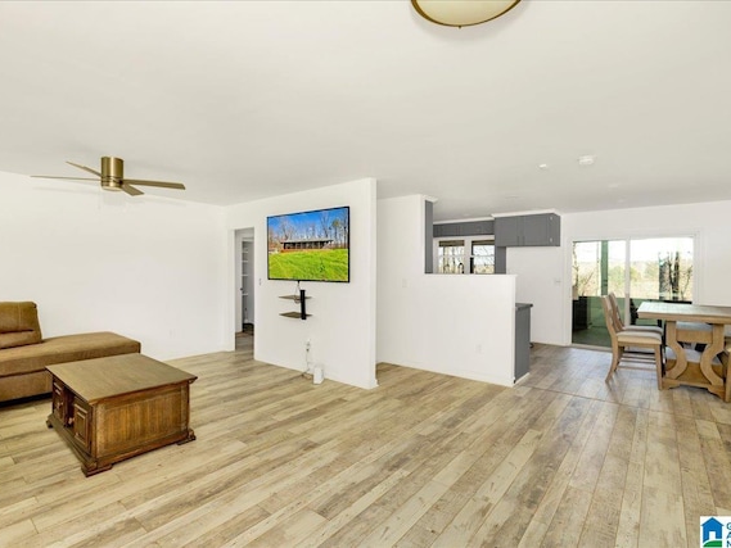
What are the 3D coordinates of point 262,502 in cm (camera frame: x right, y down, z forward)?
(-60, 133, 213)

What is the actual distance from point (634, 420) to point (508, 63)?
3257 millimetres

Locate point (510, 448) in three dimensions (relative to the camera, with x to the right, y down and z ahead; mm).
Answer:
(1101, 1323, 2732)

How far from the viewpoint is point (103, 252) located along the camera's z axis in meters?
4.91

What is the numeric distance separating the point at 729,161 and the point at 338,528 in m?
4.55

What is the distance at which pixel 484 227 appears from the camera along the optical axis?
23.3 feet

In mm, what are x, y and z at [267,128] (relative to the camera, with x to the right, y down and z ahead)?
(-735, -1095, 2751)

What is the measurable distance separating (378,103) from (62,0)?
153 cm

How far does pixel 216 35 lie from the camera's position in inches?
64.7

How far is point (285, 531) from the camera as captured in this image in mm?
1882

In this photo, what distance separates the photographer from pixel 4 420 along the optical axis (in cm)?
329

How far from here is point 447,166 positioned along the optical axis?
370cm

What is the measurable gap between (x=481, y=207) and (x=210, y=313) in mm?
4855

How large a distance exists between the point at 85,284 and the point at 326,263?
3.16 metres

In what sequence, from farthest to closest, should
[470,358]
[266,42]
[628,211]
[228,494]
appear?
[628,211]
[470,358]
[228,494]
[266,42]

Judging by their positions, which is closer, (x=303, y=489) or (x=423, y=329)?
(x=303, y=489)

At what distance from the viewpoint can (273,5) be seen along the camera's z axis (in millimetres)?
1459

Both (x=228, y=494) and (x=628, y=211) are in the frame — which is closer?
(x=228, y=494)

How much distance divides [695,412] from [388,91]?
159 inches

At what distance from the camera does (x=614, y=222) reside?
6118 millimetres

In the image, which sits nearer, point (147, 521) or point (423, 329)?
point (147, 521)

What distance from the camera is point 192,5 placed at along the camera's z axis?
1457mm

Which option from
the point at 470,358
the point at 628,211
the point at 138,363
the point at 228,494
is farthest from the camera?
the point at 628,211
